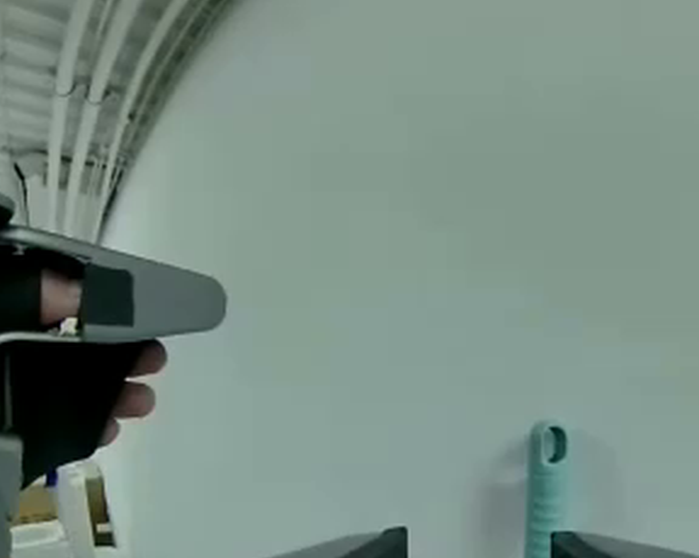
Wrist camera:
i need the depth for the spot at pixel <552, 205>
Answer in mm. 206 millimeters from the camera.
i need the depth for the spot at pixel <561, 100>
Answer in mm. 218 millimeters from the camera.
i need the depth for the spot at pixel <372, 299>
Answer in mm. 314 millimeters from the camera.
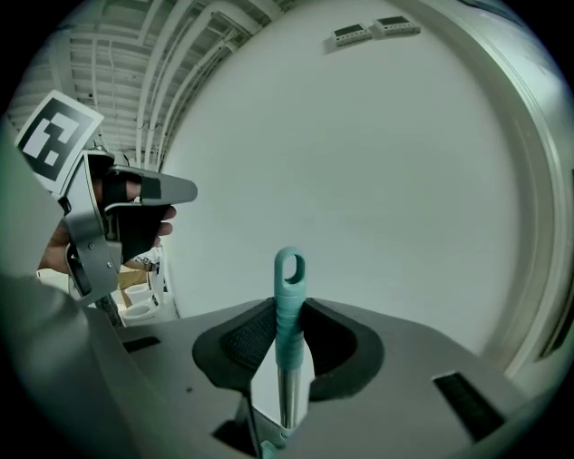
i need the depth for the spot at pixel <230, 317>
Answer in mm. 68 millimeters from the camera.
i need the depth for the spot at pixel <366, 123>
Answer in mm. 153 millimeters from the camera.
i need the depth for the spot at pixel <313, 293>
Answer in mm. 207 millimeters from the camera.
